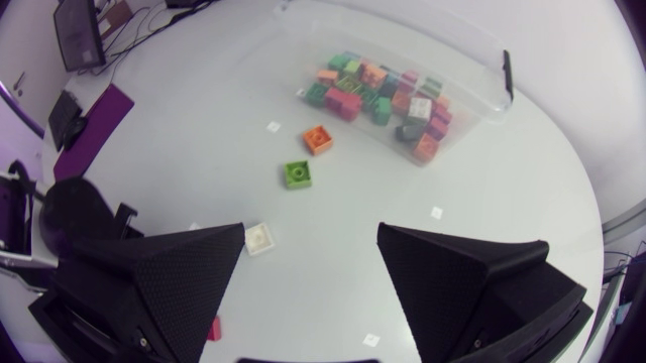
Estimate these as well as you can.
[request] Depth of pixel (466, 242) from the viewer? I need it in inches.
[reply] 2.2 in or so.
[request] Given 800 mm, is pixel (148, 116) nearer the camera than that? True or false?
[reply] True.
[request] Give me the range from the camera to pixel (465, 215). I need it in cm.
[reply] 28.6 cm or so.
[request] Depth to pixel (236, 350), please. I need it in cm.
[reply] It's 21.8 cm away.
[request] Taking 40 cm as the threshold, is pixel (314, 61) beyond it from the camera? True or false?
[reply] False.
